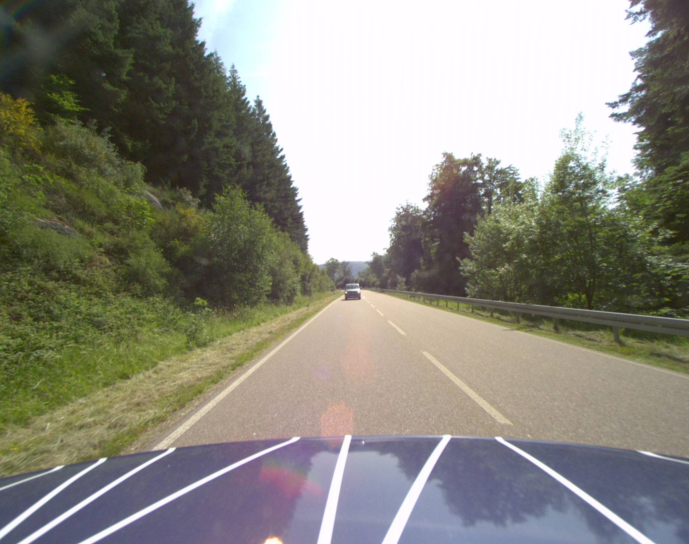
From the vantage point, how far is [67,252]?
8630 mm

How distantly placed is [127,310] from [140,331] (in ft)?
3.08

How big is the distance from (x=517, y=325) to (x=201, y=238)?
14.9m

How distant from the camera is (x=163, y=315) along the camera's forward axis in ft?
31.8

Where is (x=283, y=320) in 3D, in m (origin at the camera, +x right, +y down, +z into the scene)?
(-3.16, 2.56, 15.16)

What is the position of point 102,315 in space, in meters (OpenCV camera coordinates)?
(-6.25, 1.14, 7.65)

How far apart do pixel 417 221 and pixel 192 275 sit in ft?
214

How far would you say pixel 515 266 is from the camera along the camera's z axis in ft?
57.7

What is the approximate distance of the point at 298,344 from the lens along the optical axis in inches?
336

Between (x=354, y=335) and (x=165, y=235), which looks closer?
(x=354, y=335)

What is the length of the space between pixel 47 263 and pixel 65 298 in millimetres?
1521

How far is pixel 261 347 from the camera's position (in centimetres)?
817

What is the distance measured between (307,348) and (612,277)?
1207 cm

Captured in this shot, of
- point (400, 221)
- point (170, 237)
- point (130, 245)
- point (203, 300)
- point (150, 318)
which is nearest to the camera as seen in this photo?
point (150, 318)

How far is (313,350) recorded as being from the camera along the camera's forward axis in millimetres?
7693

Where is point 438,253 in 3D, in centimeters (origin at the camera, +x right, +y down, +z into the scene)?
(1515, -278, 4683)

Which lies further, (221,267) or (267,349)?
(221,267)

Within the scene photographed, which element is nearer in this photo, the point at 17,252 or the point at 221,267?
the point at 17,252

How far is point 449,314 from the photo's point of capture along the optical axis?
15579 mm

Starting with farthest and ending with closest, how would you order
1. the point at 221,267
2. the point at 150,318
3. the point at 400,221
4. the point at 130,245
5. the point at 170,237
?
the point at 400,221 → the point at 170,237 → the point at 221,267 → the point at 130,245 → the point at 150,318

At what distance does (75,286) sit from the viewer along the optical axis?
8741mm

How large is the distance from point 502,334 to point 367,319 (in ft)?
20.9

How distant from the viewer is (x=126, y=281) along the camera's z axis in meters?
10.7
